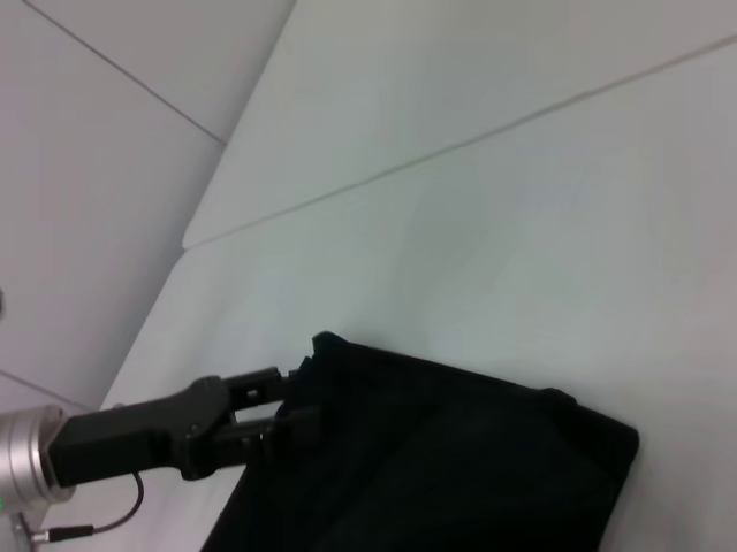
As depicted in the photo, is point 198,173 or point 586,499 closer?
point 586,499

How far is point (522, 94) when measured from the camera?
48.1cm

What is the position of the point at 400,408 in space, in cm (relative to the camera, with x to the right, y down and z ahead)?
(1.4, 7.1, 38.4)

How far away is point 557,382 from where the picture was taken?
1.088 feet

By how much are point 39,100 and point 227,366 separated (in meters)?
0.447

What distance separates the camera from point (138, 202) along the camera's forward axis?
89.5 cm

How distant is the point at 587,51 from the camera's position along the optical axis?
0.450 meters

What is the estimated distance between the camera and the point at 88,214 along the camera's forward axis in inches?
33.64

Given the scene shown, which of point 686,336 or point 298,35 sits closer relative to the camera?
point 686,336

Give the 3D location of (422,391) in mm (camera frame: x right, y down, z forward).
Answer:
(25, 61, 381)

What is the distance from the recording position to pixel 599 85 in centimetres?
42.4

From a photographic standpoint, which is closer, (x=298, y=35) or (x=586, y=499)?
(x=586, y=499)

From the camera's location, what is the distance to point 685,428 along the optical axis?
275mm

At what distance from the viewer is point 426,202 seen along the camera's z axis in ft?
1.643

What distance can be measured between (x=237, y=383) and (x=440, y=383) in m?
0.159

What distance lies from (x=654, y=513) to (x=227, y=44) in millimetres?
893

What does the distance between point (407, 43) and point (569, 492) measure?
0.524 metres

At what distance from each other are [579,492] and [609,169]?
0.195 m

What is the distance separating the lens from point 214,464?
0.405 meters

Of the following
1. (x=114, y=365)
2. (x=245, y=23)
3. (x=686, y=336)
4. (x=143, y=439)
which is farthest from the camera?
(x=245, y=23)

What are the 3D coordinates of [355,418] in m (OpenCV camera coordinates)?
(-0.012, 0.082, 0.409)

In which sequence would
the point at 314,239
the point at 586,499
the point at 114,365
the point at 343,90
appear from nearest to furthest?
the point at 586,499
the point at 314,239
the point at 343,90
the point at 114,365

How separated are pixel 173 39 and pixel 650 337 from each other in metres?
0.818
